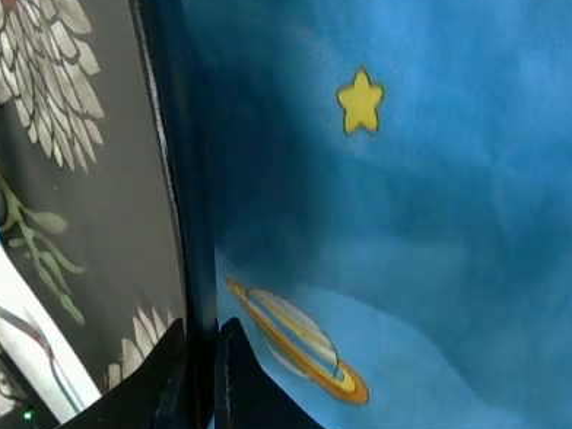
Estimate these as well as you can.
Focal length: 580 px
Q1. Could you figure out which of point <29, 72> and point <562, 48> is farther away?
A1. Point <29, 72>

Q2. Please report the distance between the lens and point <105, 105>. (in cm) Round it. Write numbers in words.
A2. Sixteen centimetres

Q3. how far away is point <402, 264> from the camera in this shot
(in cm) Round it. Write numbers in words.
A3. Twelve centimetres

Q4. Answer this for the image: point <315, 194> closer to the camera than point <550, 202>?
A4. No

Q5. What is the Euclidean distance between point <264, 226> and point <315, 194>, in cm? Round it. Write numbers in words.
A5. Two centimetres

